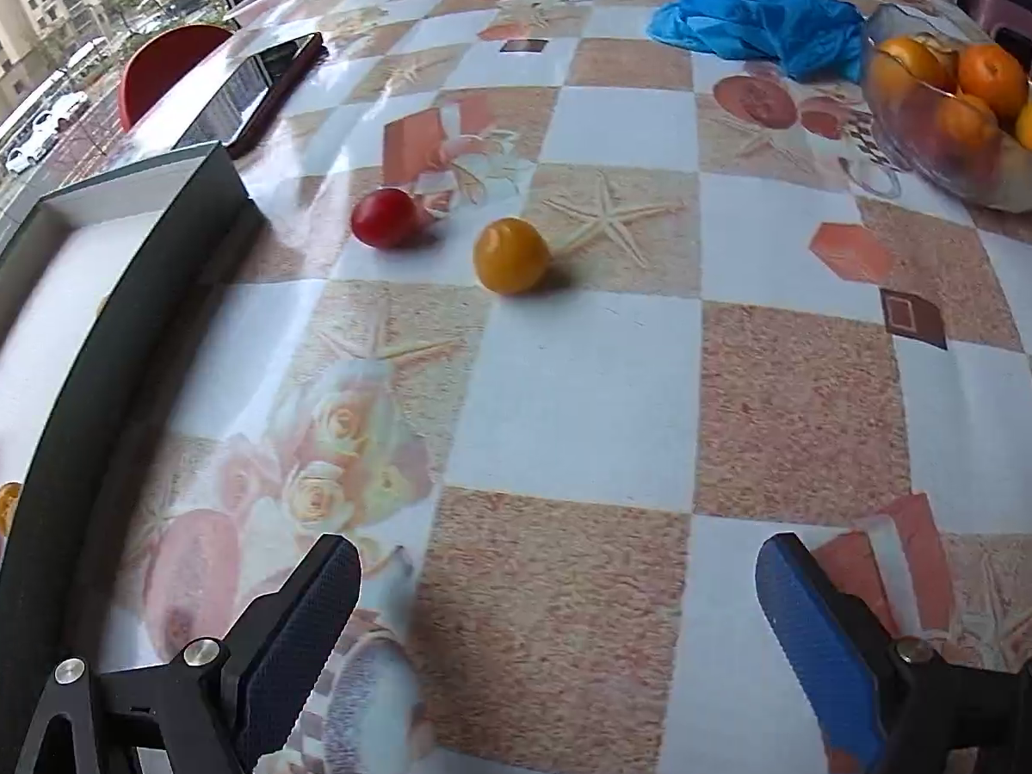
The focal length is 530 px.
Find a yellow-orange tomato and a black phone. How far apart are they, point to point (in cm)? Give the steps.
Yellow-orange tomato: pixel (509, 253), depth ~ 15.1 cm
Black phone: pixel (241, 109), depth ~ 25.6 cm
Gap across the image ~ 23.3 cm
Depth gap = 25.6 - 15.1 = 10.5 cm
Straight-line distance = sqrt(gap across the image**2 + depth gap**2) = sqrt(23.3**2 + 10.5**2) = 25.6 cm
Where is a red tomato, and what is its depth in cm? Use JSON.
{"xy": [385, 219], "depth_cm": 16.6}
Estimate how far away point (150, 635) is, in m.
0.117
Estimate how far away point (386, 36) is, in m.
0.296
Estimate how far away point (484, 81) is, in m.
0.237
